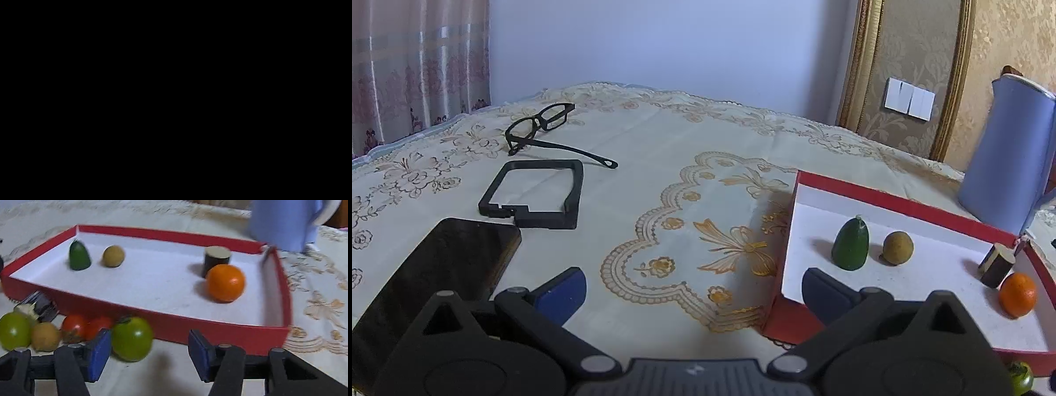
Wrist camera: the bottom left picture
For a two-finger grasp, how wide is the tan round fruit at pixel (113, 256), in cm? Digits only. 3.1
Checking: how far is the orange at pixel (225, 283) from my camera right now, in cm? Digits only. 24.5
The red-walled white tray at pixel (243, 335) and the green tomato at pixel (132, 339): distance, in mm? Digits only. 86
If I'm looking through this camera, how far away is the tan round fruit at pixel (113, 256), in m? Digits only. 0.318
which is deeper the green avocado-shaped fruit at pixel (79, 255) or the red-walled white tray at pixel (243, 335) green avocado-shaped fruit
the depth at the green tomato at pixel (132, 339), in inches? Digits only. 7.0
